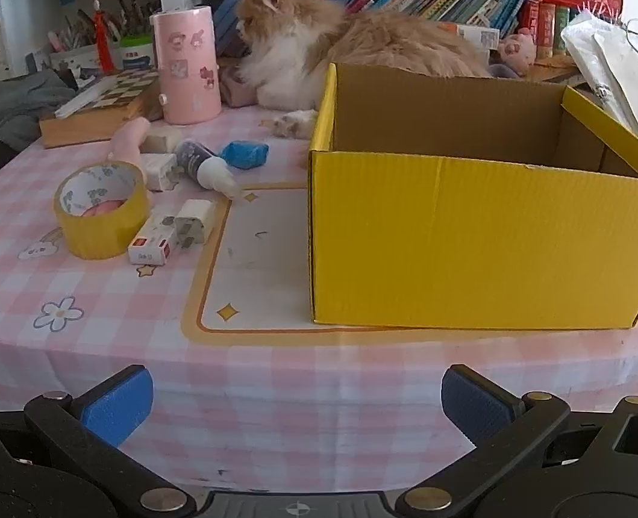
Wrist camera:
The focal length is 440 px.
Q1. Is it the cat seen at (340, 41) or pixel (607, 441) that's closer to the camera? Reply in plain English.
A1. Closer: pixel (607, 441)

Q2. What's the depth of the yellow box seen at (491, 228) in this frame in millimeters? Reply in plain English.
A2. I'd say 232 millimeters.

Q3. If I drew a straight line from the white plug seen at (194, 220) to the pink canister seen at (185, 65), how long would it be in millimeters? Reply in plain English.
A3. ~314 millimeters

Q4. Straight-line distance, the checked tablecloth seen at (250, 379) to the yellow box seen at (491, 228) in millimeters? Reply in plain English.
A4. 163 millimeters or so.

Q5. camera to the white plug seen at (194, 220) distance pls
I need it in millimeters. Reply in plain English.
A5. Somewhere near 341 millimeters.

Q6. Between the pink canister seen at (185, 65) and the checked tablecloth seen at (250, 379), what's closest to the camera? Reply in plain English.
A6. The nearer one is the checked tablecloth.

Q7. I'd like the distance from the camera to pixel (306, 49). I need it in millimeters. Reply in plain English.
A7. Pixel (306, 49) sits about 583 millimeters away.

